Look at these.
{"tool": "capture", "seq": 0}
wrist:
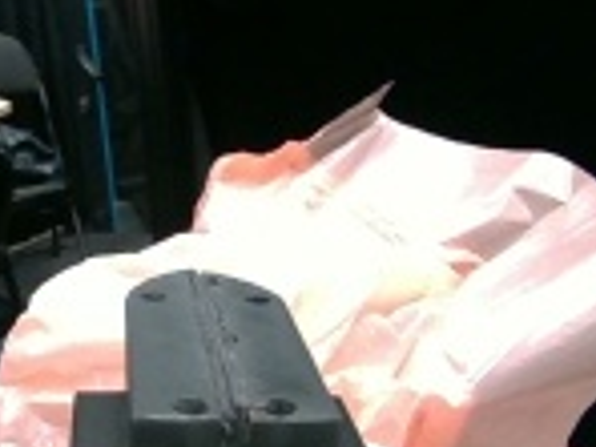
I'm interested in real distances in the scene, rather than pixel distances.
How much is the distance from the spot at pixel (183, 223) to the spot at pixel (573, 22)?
about 3.0 feet
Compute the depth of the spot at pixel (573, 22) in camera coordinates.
about 4.4 feet
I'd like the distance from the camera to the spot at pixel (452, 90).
about 4.9 feet
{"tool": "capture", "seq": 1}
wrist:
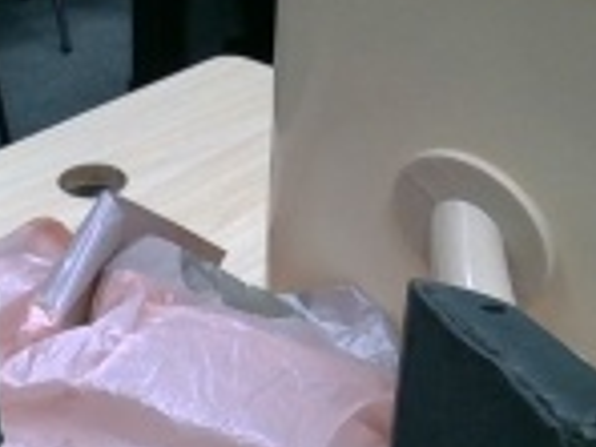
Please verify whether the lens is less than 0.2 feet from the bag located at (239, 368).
no
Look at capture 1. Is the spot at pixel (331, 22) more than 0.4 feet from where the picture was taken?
yes
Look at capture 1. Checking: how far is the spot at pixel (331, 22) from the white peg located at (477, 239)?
about 0.2 feet
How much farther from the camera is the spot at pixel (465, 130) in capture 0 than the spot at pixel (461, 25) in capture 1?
4.4 feet
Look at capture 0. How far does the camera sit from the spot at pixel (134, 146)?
about 9.3 feet
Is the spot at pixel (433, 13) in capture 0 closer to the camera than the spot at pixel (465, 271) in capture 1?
no
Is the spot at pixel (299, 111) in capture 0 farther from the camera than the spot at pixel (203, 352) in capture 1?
yes
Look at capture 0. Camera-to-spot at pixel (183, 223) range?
about 6.3 feet
